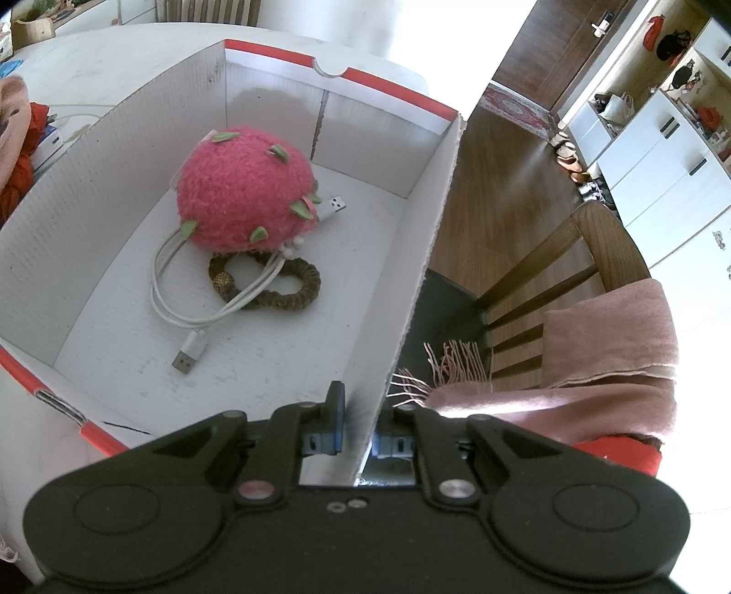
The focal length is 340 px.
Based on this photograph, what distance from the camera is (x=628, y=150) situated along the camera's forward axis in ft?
4.805

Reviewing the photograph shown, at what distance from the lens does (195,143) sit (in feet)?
0.813

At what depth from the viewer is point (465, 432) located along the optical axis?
8.3 centimetres

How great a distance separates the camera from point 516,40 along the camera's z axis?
1.785 meters

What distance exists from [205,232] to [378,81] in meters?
0.164

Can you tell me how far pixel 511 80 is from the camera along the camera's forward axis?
2.134 metres

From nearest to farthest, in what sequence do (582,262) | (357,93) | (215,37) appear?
(357,93) → (215,37) → (582,262)

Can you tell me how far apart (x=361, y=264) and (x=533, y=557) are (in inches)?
9.54

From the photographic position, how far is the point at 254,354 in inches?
8.56

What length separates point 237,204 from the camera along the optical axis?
17.8 cm

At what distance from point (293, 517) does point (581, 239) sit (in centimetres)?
56.2

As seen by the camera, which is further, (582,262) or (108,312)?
(582,262)

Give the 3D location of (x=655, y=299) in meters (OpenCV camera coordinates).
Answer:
(0.381, -0.020, 0.321)

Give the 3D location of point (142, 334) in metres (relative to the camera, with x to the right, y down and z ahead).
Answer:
(-0.151, 0.014, 0.200)

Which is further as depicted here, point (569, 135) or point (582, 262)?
point (569, 135)

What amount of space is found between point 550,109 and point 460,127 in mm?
3068

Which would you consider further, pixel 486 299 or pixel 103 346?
pixel 486 299

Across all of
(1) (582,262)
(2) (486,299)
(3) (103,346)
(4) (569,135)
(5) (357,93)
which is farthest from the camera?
(4) (569,135)

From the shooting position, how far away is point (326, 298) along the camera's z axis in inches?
9.69

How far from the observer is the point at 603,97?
174.6cm

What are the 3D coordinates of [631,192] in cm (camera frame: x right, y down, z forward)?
(160.0, -72.4, 146.4)

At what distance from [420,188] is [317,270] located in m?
0.101

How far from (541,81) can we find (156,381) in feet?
10.324
